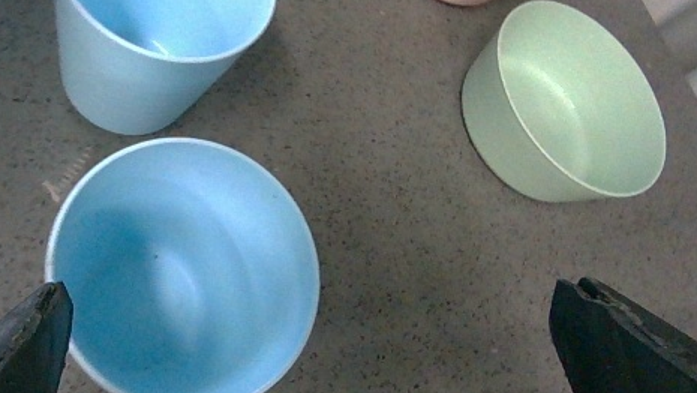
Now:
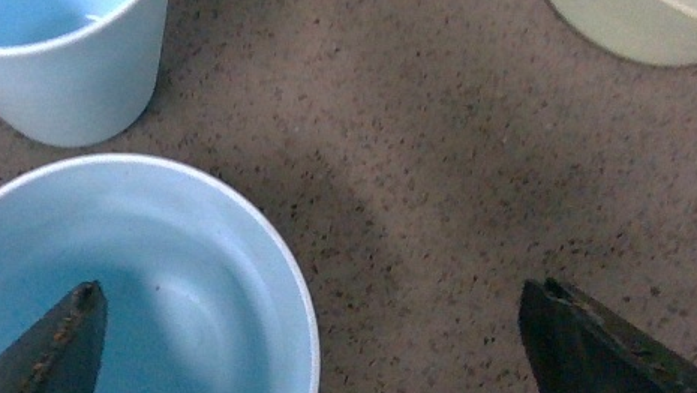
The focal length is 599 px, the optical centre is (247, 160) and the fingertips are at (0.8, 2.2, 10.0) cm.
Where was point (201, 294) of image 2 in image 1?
[190, 271]
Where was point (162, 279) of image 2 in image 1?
[161, 251]
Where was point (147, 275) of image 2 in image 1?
[152, 244]
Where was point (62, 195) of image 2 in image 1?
[161, 163]
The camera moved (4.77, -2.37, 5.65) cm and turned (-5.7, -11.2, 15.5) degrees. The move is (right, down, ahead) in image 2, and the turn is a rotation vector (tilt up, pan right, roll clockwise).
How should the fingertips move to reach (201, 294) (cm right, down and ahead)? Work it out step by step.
Match in image 1: (190, 271)
Lens distortion: small
Corrected for the turn = (190, 271) rotated by (5.7, 11.2, -15.5) degrees = (330, 207)
Parallax in x = 330 - 201 = 129 px
Pixels from centre = 330 - 247 = 83 px
Depth = (focal length × move right - pixels from centre × move ahead) / parallax = (599 × 4.77 - 83 × 5.65) / 129 = (2857.23 - 468.95) / 129 = 2388.28 / 129 = 18.5 cm
Right of the camera = (x - centre x) × depth / focal length = (201 - 247) × 18.5 / 599 = -1.4 cm
Down from the camera = (y - centre y) × depth / focal length = (294 - 160) × 18.5 / 599 = 4.1 cm
Offset = (right, down, depth) - fingertips = (-1.4, 4.1, 18.5) - (0.8, 2.2, 10.0) = (-2.2, 1.9, 8.5) cm
Would the fingertips close on that exact spot? no
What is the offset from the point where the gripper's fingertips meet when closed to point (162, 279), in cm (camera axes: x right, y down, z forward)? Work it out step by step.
Match in image 1: (161, 251)
Lens distortion: small
Corrected for the turn = (161, 251) rotated by (5.7, 11.2, -15.5) degrees = (297, 195)
Parallax in x = 297 - 162 = 135 px
Pixels from centre = 297 - 247 = 50 px
Depth = (focal length × move right - pixels from centre × move ahead) / parallax = (599 × 4.77 - 50 × 5.65) / 135 = (2857.23 - 282.5) / 135 = 2574.73 / 135 = 19.1 cm
Right of the camera = (x - centre x) × depth / focal length = (162 - 247) × 19.1 / 599 = -2.7 cm
Down from the camera = (y - centre y) × depth / focal length = (279 - 160) × 19.1 / 599 = 3.8 cm
Offset = (right, down, depth) - fingertips = (-2.7, 3.8, 19.1) - (0.8, 2.2, 10.0) = (-3.5, 1.6, 9.1) cm
Would the fingertips close on that exact spot? no
